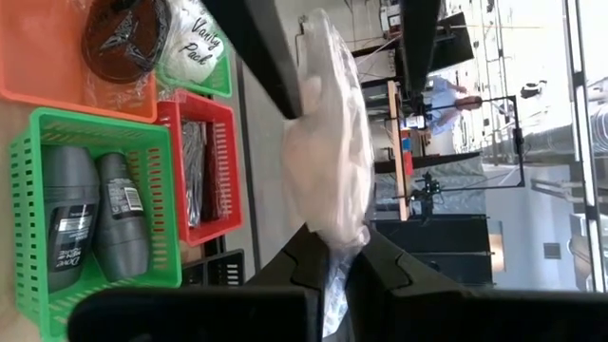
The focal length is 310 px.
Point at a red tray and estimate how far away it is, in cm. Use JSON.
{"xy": [193, 108], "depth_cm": 34.2}
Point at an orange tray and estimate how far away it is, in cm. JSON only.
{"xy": [47, 77], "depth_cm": 24.9}
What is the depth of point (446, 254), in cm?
196.4
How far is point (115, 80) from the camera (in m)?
0.268
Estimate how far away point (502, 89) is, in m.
3.322
